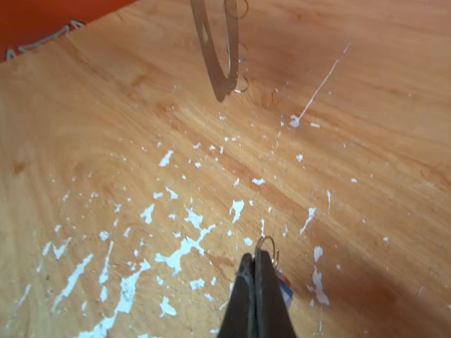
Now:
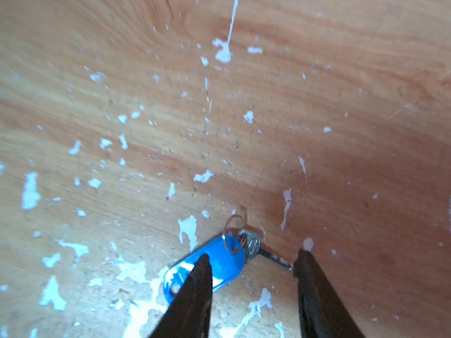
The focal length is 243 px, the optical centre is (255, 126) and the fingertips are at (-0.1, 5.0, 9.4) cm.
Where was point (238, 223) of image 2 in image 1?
[270, 216]
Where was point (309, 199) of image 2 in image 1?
[327, 219]
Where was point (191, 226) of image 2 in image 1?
[240, 207]
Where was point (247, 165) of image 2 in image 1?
[289, 183]
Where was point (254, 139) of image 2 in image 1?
[298, 171]
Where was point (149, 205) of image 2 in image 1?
[220, 185]
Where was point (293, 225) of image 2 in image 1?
[310, 233]
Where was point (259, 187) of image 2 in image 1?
[293, 200]
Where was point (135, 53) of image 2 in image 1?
[245, 112]
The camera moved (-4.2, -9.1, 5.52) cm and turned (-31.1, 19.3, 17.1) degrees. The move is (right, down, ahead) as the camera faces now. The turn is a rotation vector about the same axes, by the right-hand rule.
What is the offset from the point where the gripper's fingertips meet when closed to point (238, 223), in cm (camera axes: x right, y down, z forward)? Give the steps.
Same point in image 1: (270, 216)
Lens distortion: small
Without the rotation = (270, 216) rotated by (31.1, -19.3, -17.1) degrees = (193, 85)
Parallax in y = 85 - 223 = -138 px
Pixels from centre = 85 - 126 = -41 px
Depth = (focal length * move down - pixels from centre * move ahead) / parallax = (243 * (-9.1) - (-41) * 5.52) / (-138) = (-2211.3 - (-226.32)) / (-138) = -1984.98 / (-138) = 14.4 cm
Right of the camera ~ -1.0 cm
Down from the camera ~ 5.4 cm
From the fingertips = (right, down, depth) - fingertips = (-1.0, 5.4, 14.4) - (-0.1, 5.0, 9.4) = (-0.9, 0.4, 5.0) cm
Between the fingers? no
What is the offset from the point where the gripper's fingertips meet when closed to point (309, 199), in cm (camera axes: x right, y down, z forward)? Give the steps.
Same point in image 1: (327, 219)
Lens distortion: small
Without the rotation = (327, 219) rotated by (31.1, -19.3, -17.1) degrees = (244, 71)
Parallax in y = 71 - 199 = -128 px
Pixels from centre = 71 - 126 = -55 px
Depth = (focal length * move down - pixels from centre * move ahead) / parallax = (243 * (-9.1) - (-55) * 5.52) / (-128) = (-2211.3 - (-303.6)) / (-128) = -1907.7 / (-128) = 14.9 cm
Right of the camera ~ 3.3 cm
Down from the camera ~ 4.2 cm
From the fingertips = (right, down, depth) - fingertips = (3.3, 4.2, 14.9) - (-0.1, 5.0, 9.4) = (3.4, -0.8, 5.5) cm
Between the fingers? no
